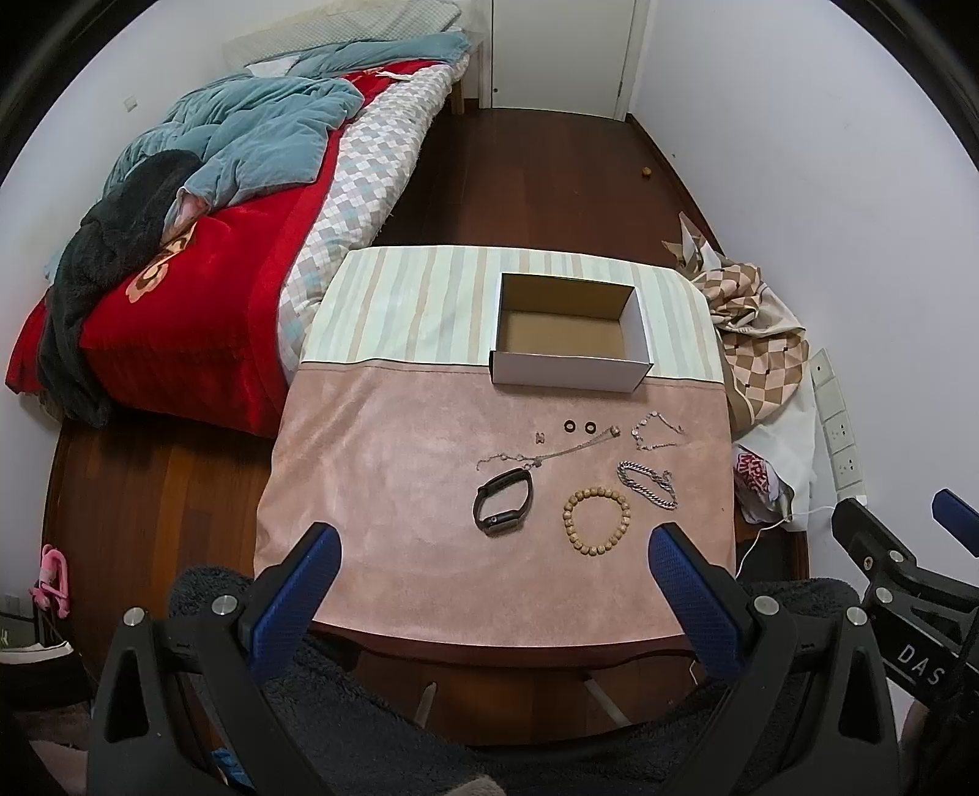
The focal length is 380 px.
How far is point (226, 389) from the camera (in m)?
0.54
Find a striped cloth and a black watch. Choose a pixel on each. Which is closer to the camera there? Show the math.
Striped cloth: at (396, 302), depth: about 49.8 cm
Black watch: at (505, 520), depth: about 37.4 cm
Depths: 37.4 < 49.8
Closer: black watch
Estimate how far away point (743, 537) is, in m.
0.77
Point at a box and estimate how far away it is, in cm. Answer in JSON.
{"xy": [562, 332], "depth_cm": 48.0}
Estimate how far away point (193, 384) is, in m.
0.54
